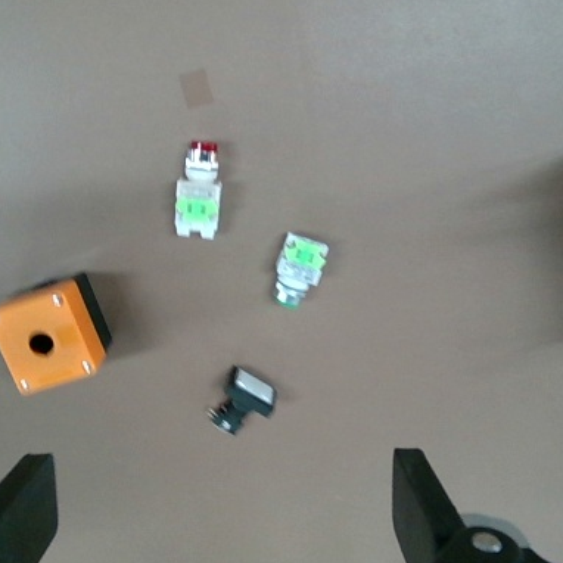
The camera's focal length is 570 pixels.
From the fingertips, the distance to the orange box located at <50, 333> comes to 36 cm.
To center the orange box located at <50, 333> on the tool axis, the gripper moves 17 cm left and 4 cm down.
